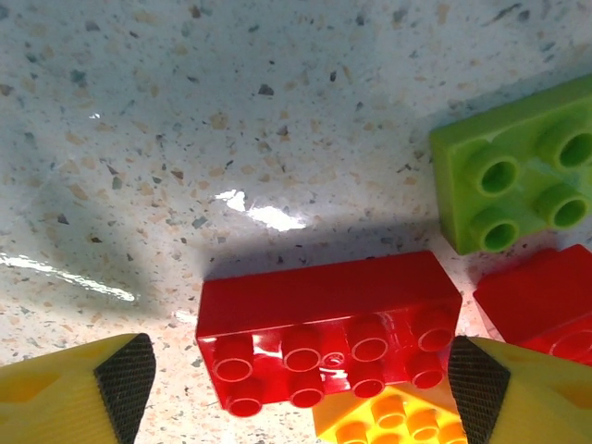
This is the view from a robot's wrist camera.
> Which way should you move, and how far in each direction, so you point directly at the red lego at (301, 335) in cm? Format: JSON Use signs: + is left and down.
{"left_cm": 0.0, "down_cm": -1.1}
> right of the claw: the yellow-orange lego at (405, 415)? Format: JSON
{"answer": true}
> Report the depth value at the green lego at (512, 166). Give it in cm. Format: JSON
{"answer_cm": 7.3}
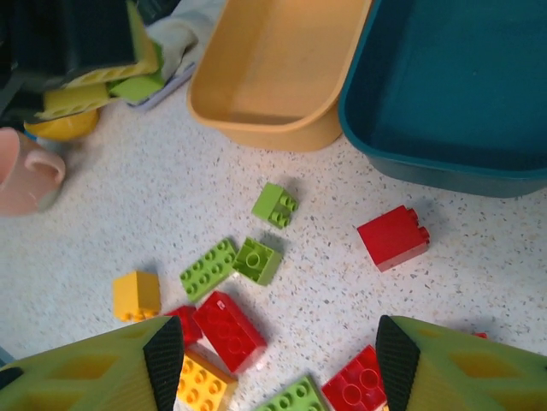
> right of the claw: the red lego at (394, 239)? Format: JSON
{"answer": true}
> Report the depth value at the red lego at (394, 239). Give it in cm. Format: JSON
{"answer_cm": 23.9}
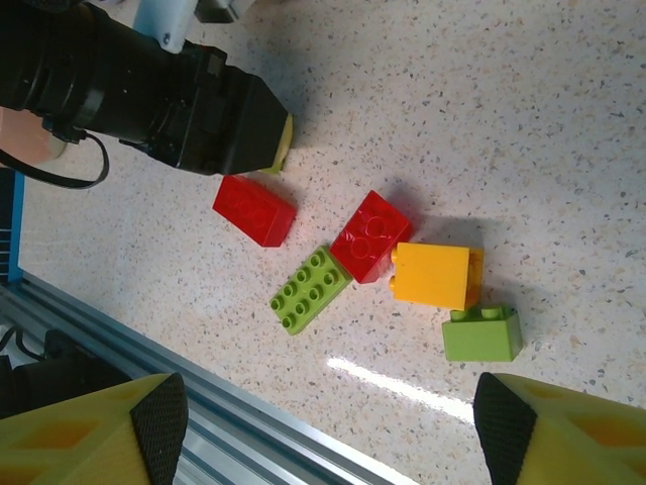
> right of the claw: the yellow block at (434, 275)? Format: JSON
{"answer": true}
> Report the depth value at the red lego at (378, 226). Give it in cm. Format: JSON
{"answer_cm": 23.2}
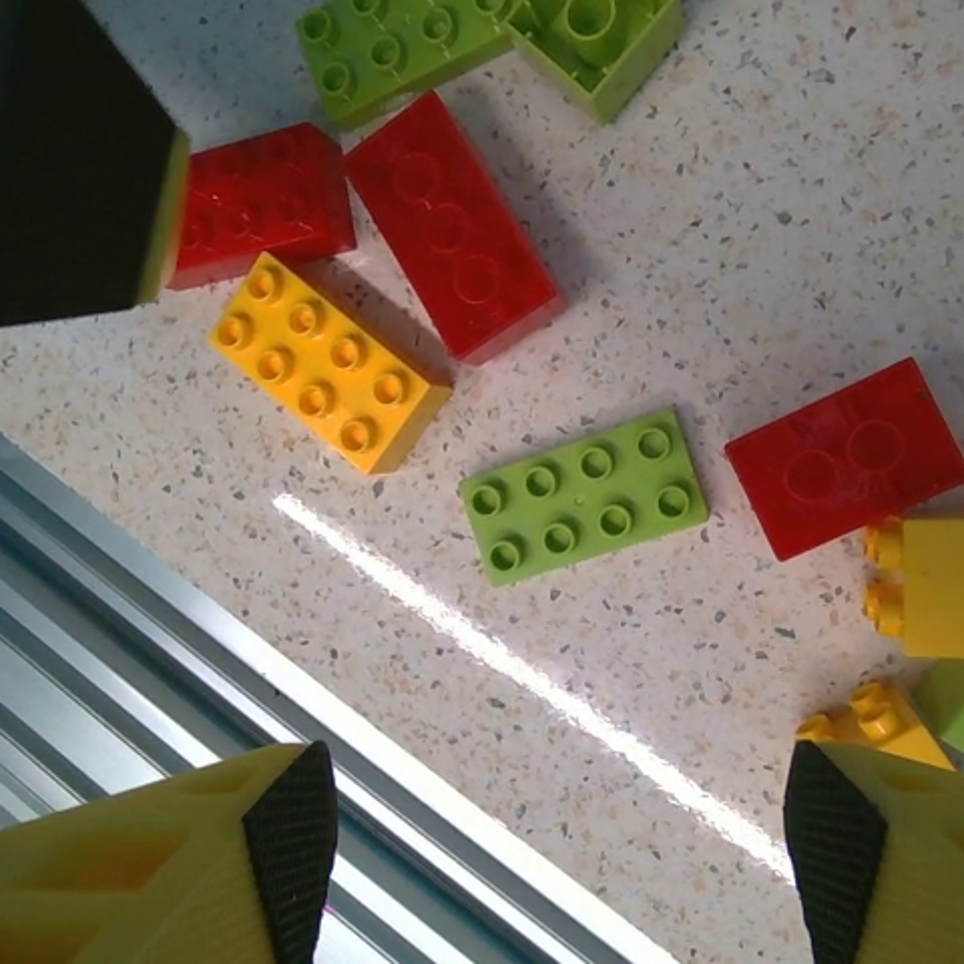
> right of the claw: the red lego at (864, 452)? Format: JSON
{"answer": true}
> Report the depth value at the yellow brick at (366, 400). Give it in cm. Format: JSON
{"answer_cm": 21.5}
